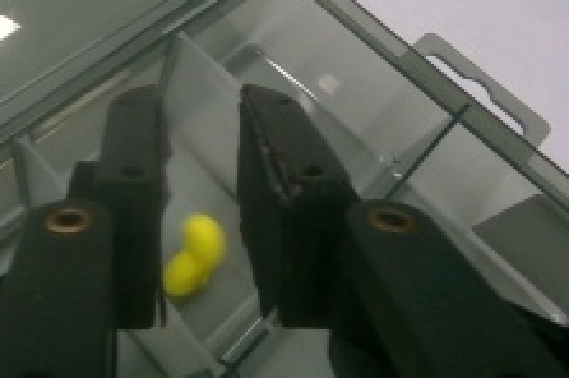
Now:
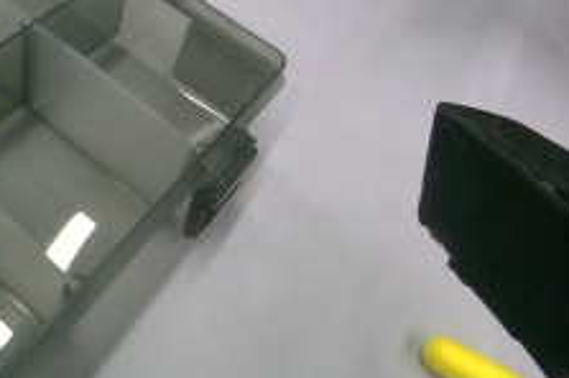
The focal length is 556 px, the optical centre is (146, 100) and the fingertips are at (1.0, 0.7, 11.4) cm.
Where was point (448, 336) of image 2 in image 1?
out of view
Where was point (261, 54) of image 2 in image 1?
out of view
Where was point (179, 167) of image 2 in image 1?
out of view
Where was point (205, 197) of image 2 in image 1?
out of view
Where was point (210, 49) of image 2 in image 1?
[560, 231]
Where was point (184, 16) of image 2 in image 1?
[530, 184]
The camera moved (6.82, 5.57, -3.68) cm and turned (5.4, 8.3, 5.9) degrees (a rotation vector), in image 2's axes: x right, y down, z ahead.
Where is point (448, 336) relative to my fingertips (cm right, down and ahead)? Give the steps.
In image 1: out of view, so can't triangulate
Estimated depth ≈ 17.5 cm
Right of the camera = (x - centre x) * depth / focal length = (448 - 146) * 17.5 / 556 = 9.5 cm
Down from the camera = (y - centre y) * depth / focal length = (336 - 100) * 17.5 / 556 = 7.4 cm
Offset = (right, down, depth) - fingertips = (9.5, 7.4, 17.5) - (1.0, 0.7, 11.4) = (8.5, 6.7, 6.1) cm
Between the fingers? no
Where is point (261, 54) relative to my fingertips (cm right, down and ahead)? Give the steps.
In image 1: out of view, so can't triangulate
Estimated depth ≈ 17.8 cm
Right of the camera = (x - centre x) * depth / focal length = (261 - 146) * 17.8 / 556 = 3.7 cm
Down from the camera = (y - centre y) * depth / focal length = (54 - 100) * 17.8 / 556 = -1.5 cm
Offset = (right, down, depth) - fingertips = (3.7, -1.5, 17.8) - (1.0, 0.7, 11.4) = (2.7, -2.2, 6.4) cm
Between the fingers? no
